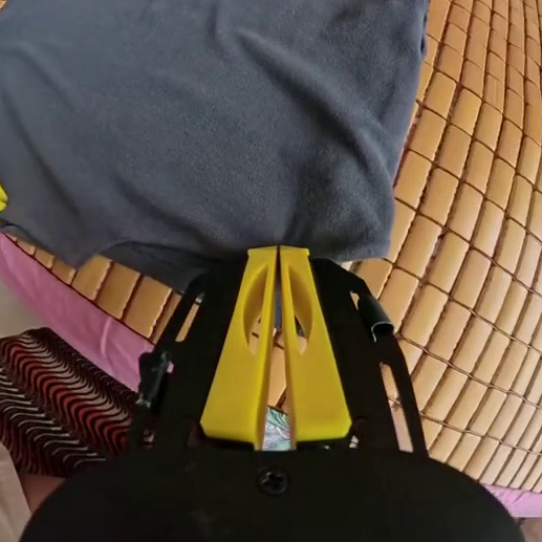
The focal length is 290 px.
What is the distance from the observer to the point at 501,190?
0.16 metres

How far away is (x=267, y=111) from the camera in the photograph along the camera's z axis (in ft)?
0.53

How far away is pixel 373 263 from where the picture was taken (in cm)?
16.7

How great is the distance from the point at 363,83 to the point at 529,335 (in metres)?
0.21

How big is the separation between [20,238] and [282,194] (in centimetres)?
19.3

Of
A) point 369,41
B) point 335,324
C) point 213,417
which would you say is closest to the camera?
point 213,417

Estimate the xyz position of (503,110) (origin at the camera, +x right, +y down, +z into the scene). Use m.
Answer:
(0.182, -0.121, 0.163)

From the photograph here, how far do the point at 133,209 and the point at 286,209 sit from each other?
9.3 centimetres

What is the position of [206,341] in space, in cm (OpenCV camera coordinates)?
(-1.8, 2.0, 7.9)

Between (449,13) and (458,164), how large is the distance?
157 millimetres

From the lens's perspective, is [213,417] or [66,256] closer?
[213,417]

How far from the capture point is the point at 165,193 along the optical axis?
16.4 cm

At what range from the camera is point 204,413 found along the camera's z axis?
0.207 feet

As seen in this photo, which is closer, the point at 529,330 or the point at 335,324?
the point at 335,324

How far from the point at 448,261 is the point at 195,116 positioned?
18.3 cm

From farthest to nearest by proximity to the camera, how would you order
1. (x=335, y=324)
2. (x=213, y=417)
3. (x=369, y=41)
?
(x=369, y=41) > (x=335, y=324) > (x=213, y=417)

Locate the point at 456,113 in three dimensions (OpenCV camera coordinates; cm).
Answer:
(13.2, -10.9, 16.4)

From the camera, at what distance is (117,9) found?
0.17 meters

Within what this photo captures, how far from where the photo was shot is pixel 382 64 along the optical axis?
14.9 centimetres

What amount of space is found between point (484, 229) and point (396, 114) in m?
0.10

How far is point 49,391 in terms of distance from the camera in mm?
298

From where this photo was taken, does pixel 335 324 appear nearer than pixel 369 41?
Yes

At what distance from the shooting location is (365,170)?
0.478ft
